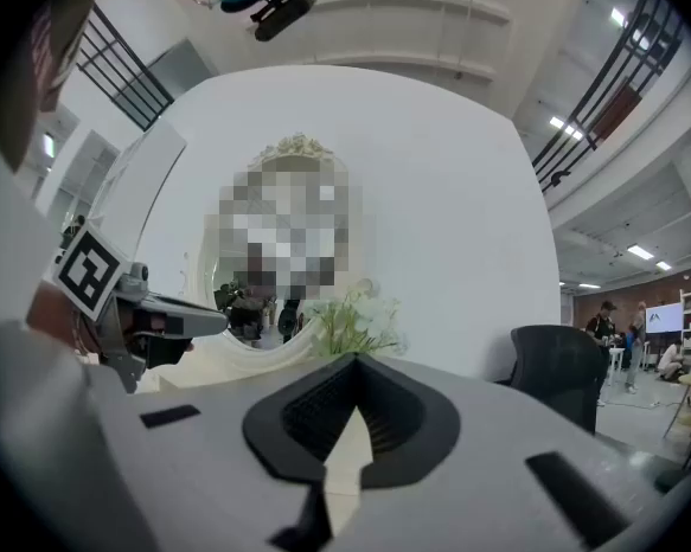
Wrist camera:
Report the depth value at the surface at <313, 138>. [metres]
Around 0.510 m.
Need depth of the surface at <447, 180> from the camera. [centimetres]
Depth: 43.4 cm.
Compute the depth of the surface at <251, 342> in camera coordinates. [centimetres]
Its depth is about 43.4 cm.
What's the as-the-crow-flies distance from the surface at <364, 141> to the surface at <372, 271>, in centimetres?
Approximately 43.0 cm.
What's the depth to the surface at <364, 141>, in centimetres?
Approximately 48.5 cm.
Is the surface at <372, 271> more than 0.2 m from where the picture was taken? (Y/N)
Y.
